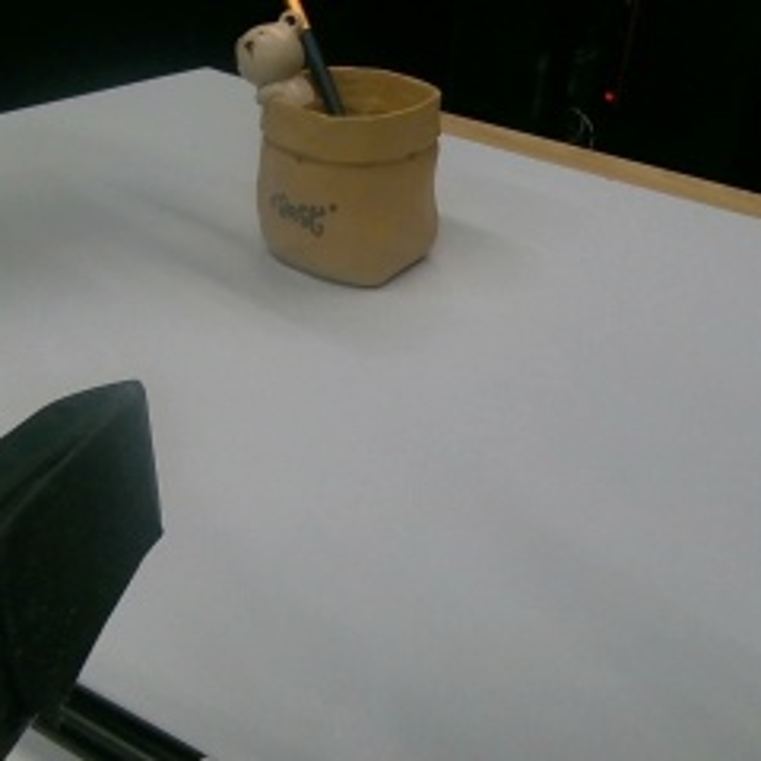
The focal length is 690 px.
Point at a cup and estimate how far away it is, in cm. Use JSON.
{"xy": [350, 198], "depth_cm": 28.6}
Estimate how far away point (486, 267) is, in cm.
33.2
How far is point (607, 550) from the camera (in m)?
0.20
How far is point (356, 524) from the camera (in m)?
0.20
